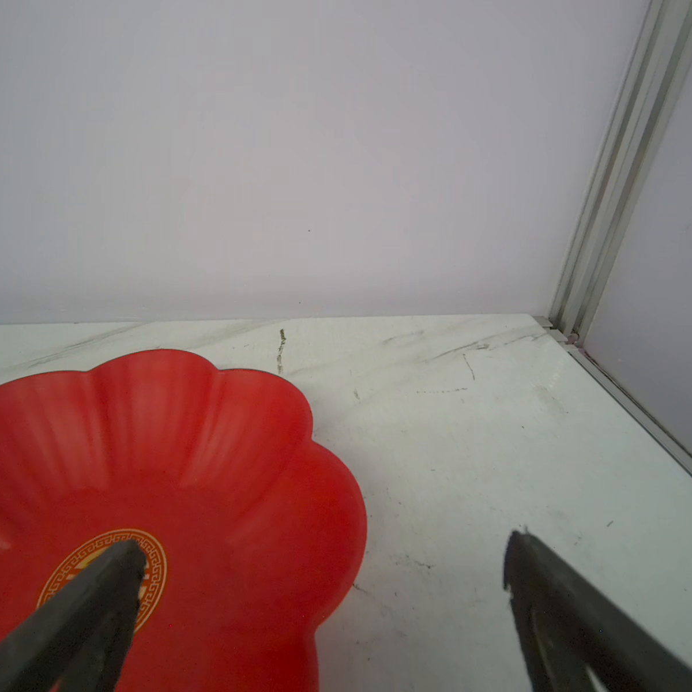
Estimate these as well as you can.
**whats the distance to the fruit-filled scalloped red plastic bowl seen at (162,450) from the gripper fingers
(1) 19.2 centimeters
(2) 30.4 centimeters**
(1)

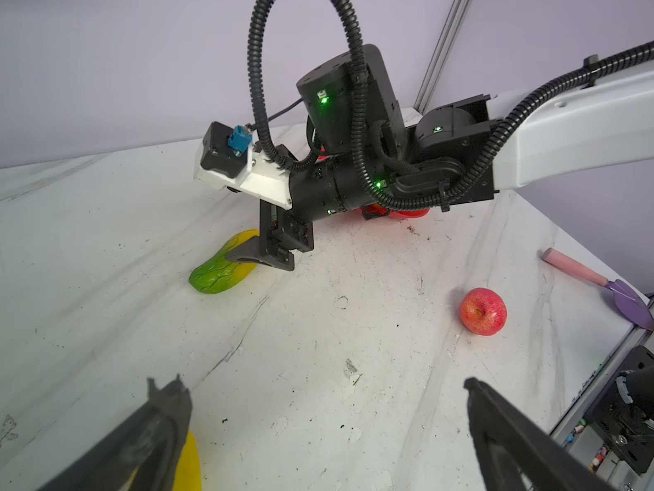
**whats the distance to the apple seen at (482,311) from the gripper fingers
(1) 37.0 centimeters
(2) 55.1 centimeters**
(1)

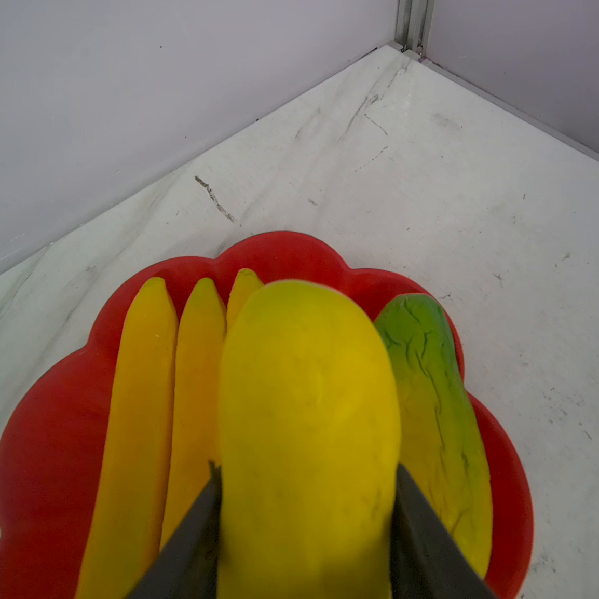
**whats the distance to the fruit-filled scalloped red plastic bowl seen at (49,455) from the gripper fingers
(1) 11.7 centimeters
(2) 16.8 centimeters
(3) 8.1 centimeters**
(2)

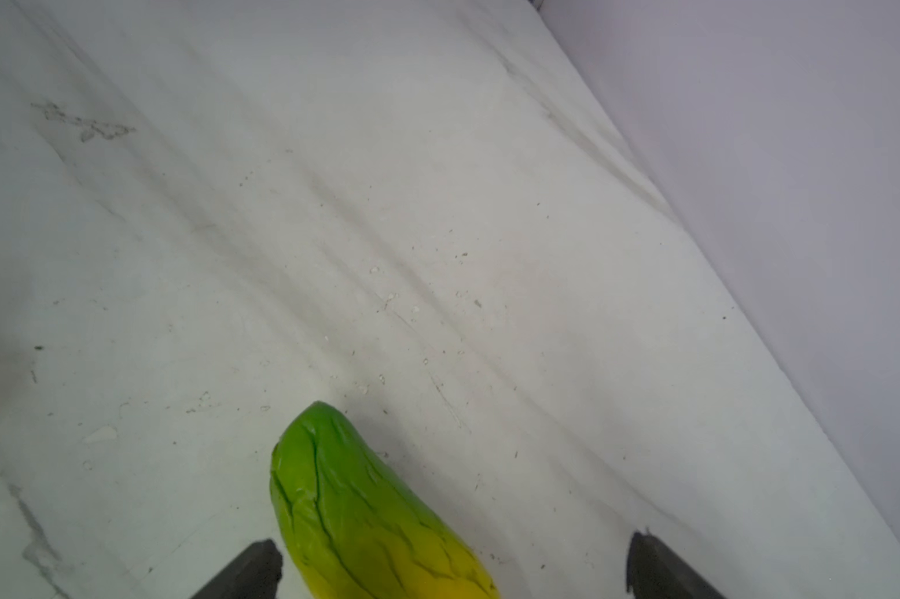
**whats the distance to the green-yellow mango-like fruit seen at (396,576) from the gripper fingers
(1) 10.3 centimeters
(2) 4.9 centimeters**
(2)

